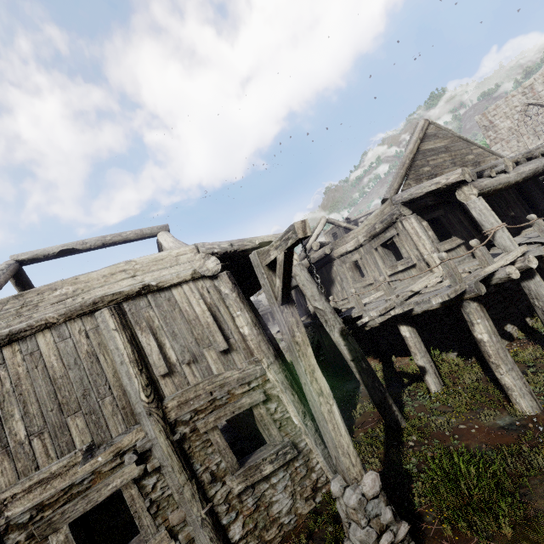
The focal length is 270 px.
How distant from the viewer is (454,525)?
397cm

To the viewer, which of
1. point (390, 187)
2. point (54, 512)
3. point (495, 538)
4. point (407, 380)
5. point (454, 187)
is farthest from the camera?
point (390, 187)

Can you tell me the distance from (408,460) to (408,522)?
1.51 metres

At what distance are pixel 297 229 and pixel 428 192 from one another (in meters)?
7.40

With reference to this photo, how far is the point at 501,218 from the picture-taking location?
1088 cm

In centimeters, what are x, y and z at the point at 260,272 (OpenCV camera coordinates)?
(-18, 1, 419)

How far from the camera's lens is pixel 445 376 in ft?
27.5

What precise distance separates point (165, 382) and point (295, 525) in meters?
3.58

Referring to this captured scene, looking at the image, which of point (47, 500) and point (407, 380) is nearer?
point (47, 500)

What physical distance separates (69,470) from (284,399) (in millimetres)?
3786

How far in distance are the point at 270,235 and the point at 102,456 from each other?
5545mm

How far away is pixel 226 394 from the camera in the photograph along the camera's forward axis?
5.47 m

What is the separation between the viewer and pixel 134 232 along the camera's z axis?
10336mm

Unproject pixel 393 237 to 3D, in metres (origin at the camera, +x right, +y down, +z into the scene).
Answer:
(4.50, -1.27, 10.04)

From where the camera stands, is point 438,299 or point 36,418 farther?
point 438,299

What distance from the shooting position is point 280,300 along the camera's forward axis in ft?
13.1

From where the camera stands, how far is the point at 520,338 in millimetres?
8656

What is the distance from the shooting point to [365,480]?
3.77 meters

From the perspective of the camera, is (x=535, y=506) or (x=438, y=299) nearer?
(x=535, y=506)

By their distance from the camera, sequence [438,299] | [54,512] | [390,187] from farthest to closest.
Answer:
[390,187], [438,299], [54,512]

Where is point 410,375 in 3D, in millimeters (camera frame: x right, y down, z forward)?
(4694, 3488, 9188)

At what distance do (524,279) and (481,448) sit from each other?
4311mm

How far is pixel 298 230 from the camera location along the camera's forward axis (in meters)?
3.03
